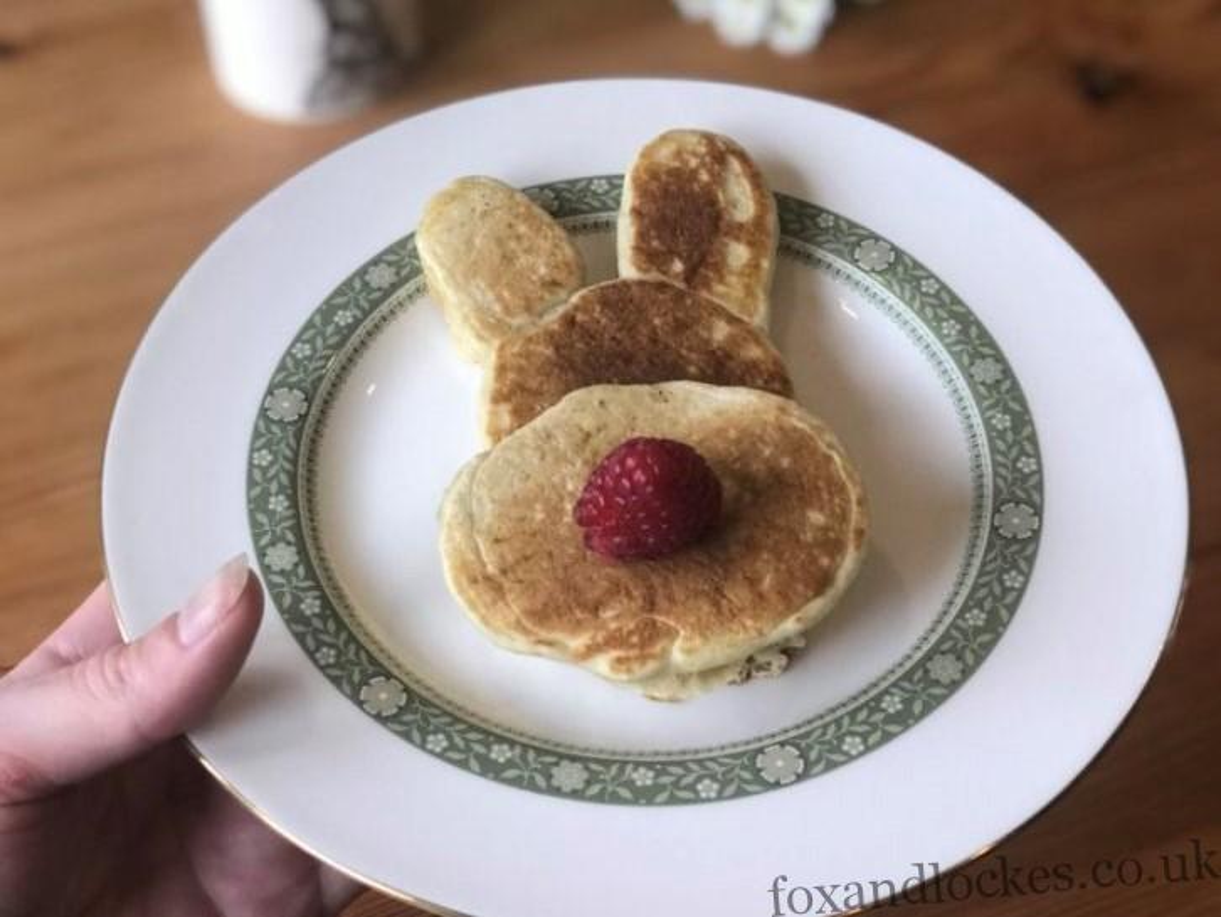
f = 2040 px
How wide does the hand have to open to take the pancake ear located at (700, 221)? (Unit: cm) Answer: 3.5 cm
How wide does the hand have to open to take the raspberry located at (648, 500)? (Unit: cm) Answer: 2.5 cm
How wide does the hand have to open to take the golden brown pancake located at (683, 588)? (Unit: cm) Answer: 7.6 cm
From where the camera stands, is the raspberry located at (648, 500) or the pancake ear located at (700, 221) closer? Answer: the raspberry
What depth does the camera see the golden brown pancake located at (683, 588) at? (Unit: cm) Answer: 36.2 cm
